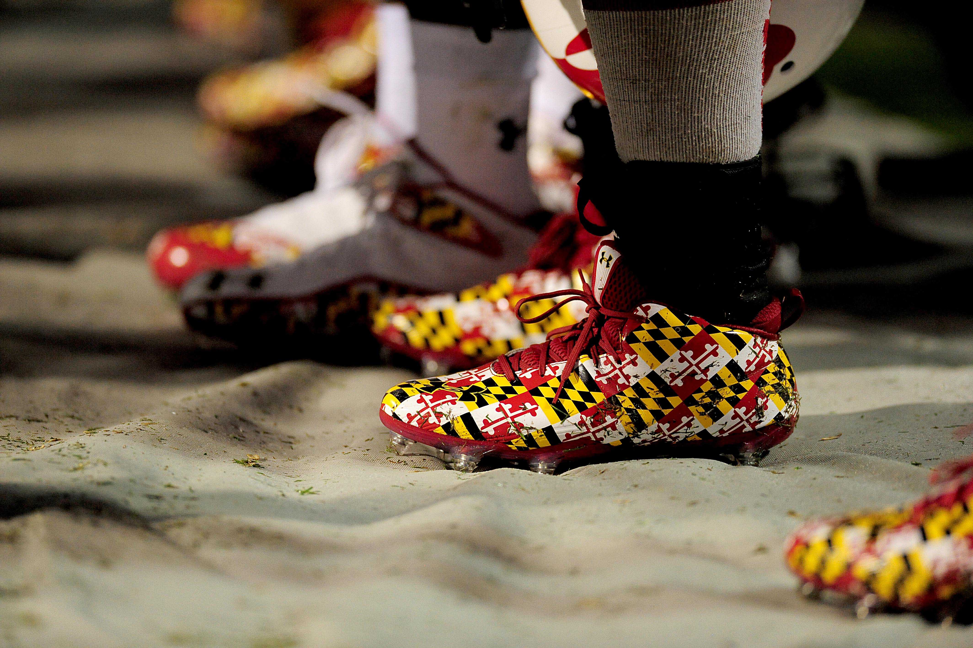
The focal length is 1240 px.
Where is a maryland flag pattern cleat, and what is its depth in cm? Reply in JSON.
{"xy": [607, 388], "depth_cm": 90.1}
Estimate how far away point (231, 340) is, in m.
1.256
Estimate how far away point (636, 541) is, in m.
0.786
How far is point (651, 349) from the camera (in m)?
0.881
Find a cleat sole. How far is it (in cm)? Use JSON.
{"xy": [568, 449], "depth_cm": 91.7}
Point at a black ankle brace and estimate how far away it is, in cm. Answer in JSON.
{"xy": [688, 232], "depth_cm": 86.4}
